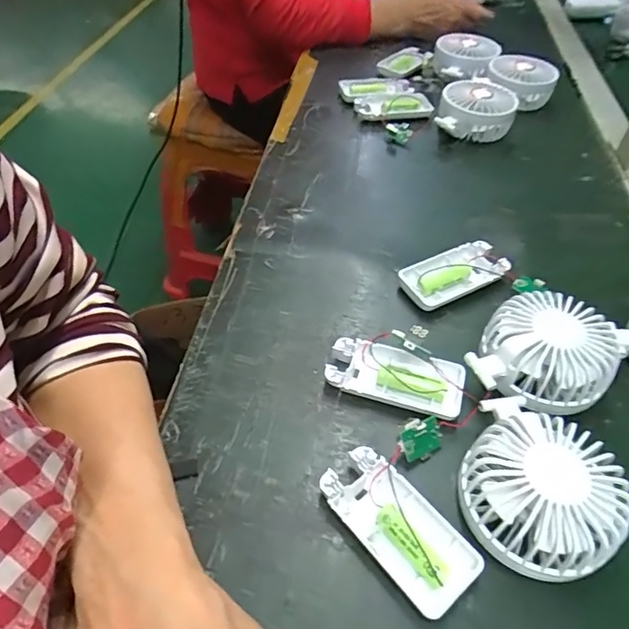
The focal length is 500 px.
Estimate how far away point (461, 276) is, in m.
0.426
